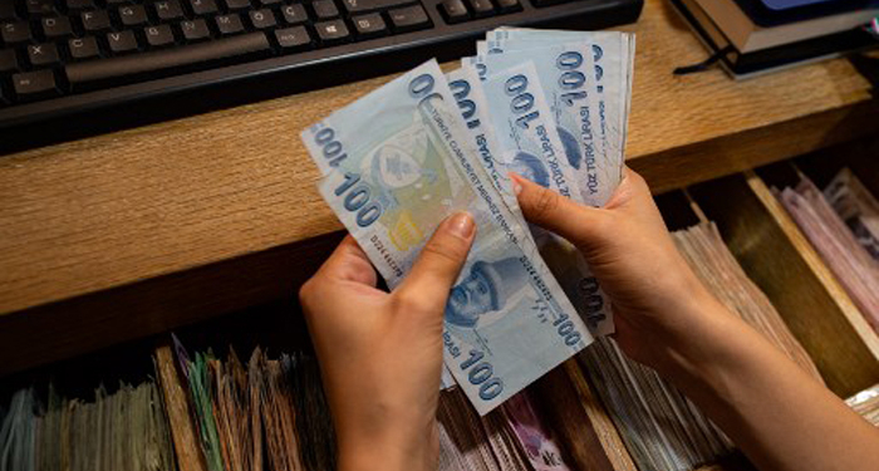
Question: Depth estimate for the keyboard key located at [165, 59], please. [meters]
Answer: Depth: 0.548 meters.

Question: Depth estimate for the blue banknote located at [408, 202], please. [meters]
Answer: Depth: 0.522 meters.

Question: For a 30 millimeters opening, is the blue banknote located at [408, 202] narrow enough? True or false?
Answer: false

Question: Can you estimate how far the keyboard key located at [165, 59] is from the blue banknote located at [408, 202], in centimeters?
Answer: Straight line: 13.9 centimeters.

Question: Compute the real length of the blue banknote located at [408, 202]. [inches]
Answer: It's about 5.9 inches long.

